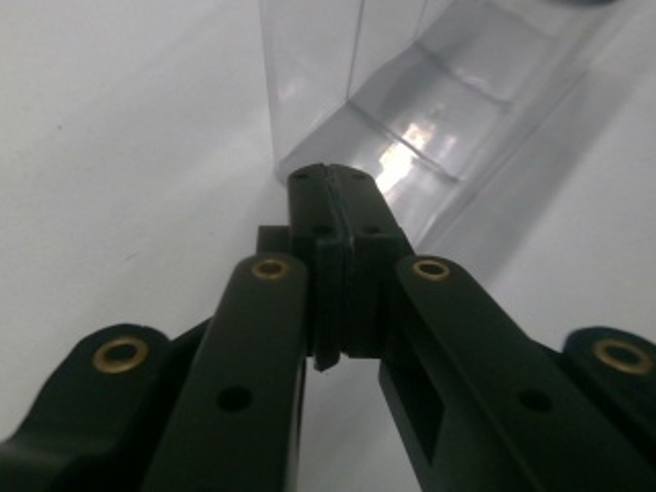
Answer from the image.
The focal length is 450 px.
Prompt: Depth reading at the surface at (351, 124) (m)?
Response: Approx. 0.166 m

Prompt: How far does the camera sit from the surface at (329, 324) (m)?
Response: Approx. 0.090 m

Prompt: Can you tell if the surface at (162, 269) is more than 0.2 m away from the camera? Yes or no?
Response: No

Prompt: I want to know how far the surface at (39, 183) is from the surface at (351, 124). Report lengths in m.
Response: Approx. 0.114 m

Prompt: So how far away from us is the surface at (546, 249) in this picture (m)?
Response: Approx. 0.153 m

Prompt: Tell me how far into the scene the surface at (169, 329) sits, measured from the camera. Report lengths in m.
Response: Approx. 0.134 m

